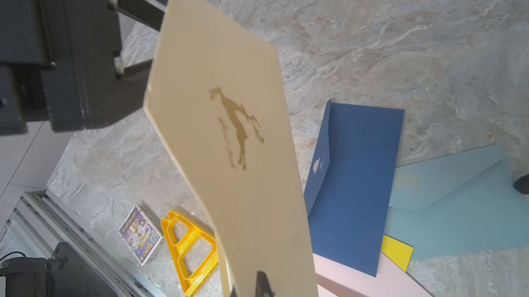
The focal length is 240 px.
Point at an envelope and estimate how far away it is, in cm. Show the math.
Pixel: (350, 179)
Edge pixels: (335, 260), (363, 106)
Size in pixels = sqrt((363 - 335)^2 + (260 - 106)^2) = 157 px
Real size ≈ 22.1 cm
Distance from the camera = focal length * real size / size in pixels = 240 * 22.1 / 157 = 33.8 cm
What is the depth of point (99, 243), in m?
0.487
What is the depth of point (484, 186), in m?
0.297
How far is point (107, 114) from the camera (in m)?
0.113
